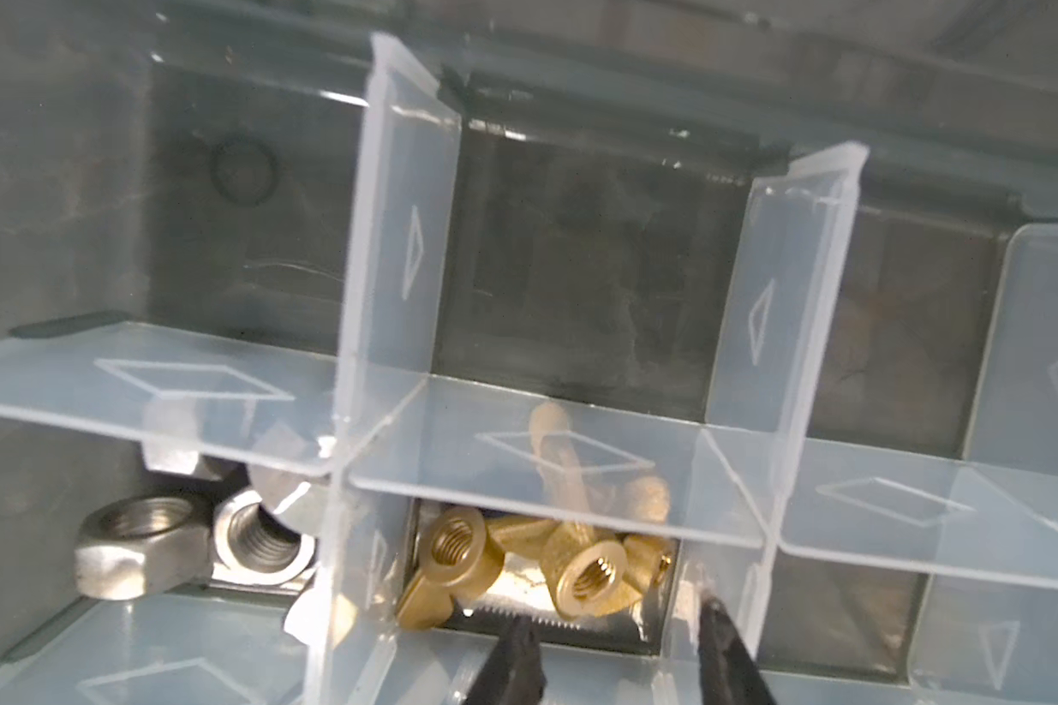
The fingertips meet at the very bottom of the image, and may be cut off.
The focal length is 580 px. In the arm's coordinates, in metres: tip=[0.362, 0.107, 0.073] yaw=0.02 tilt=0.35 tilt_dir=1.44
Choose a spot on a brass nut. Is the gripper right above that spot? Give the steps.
Brass nut: pixel (460, 556)
Spot straight below the gripper: (615, 530)
Offset right in the image ≈ -0.038 m
Offset up in the image ≈ -0.008 m
Image right, in the arm's axes = (cos(yaw), sin(yaw)) = (cos(0.02), sin(0.02)) = (1.000, 0.020)
Image up, in the arm's axes = (-sin(yaw), cos(yaw)) = (-0.020, 1.000)
Move = offset right × image right + offset up × image up = -0.038 × (1.000, 0.020) + (-0.008) × (-0.020, 1.000) = (-0.038, -0.009) m
Goal = tip + move = (0.362, 0.107) + (-0.038, -0.009) = (0.324, 0.098) m
Length of the move = √((-0.038)² + (-0.009)²) = 0.039 m
Lined up (within 0.02 m)? 0.039 ≥ 0.02, so no
